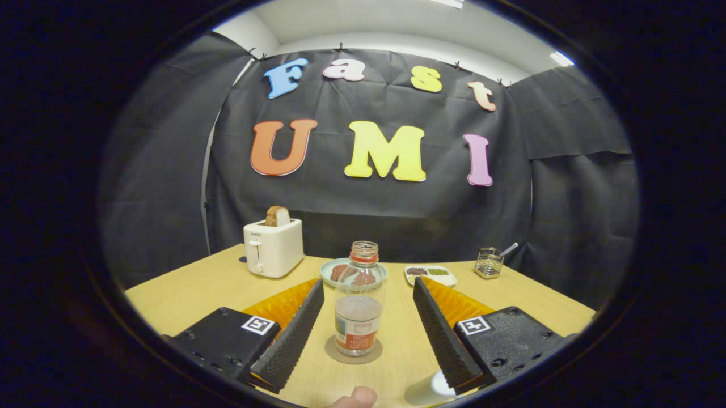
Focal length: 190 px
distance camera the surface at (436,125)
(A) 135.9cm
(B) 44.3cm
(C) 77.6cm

(C) 77.6cm

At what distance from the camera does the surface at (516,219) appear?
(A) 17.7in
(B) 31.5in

(B) 31.5in

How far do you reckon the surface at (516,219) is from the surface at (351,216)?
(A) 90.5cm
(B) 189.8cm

(A) 90.5cm

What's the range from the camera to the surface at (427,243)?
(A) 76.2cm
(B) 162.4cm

(A) 76.2cm

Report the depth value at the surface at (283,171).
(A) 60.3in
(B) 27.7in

(B) 27.7in

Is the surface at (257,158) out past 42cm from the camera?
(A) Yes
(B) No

(A) Yes

